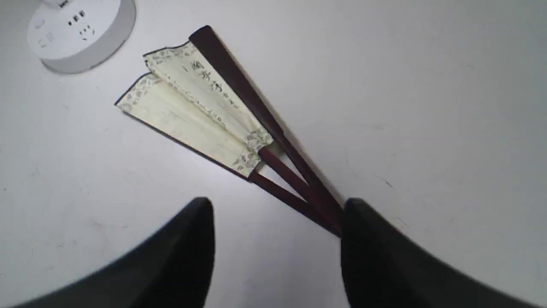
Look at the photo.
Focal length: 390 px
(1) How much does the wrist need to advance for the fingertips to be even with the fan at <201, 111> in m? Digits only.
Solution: 0.314
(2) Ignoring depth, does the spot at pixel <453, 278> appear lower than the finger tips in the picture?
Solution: yes
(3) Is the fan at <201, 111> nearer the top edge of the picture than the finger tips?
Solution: yes
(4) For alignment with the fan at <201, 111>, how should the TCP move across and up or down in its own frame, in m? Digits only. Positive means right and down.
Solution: -0.085, 0.055
